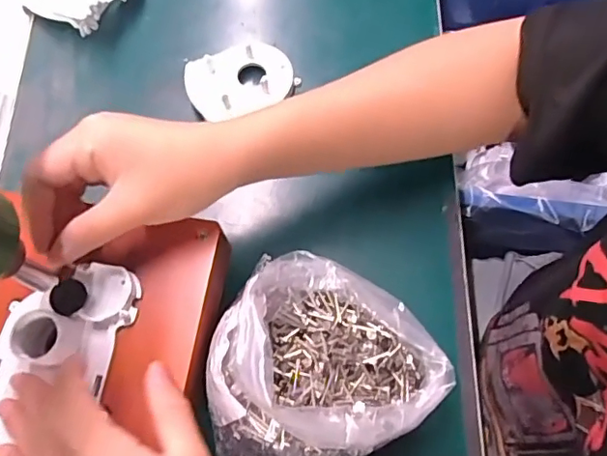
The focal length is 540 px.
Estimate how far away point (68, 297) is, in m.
0.30
